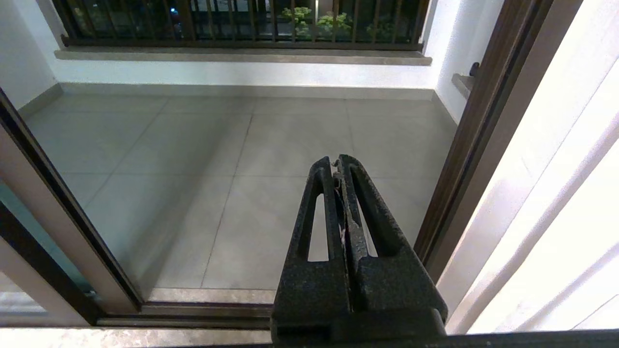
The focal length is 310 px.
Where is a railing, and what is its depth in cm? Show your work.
Pixel: (338, 24)
Opposite edges: (64, 25), (422, 25)
Size in the image = 422 - 64 = 358 px
Physical size ≈ 231.3 cm
Distance = focal length * physical size / size in the image = 310 * 231.3 / 358 = 200.3 cm
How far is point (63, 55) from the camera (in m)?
1.98
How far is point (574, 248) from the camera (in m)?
0.52
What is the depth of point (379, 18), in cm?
192.8
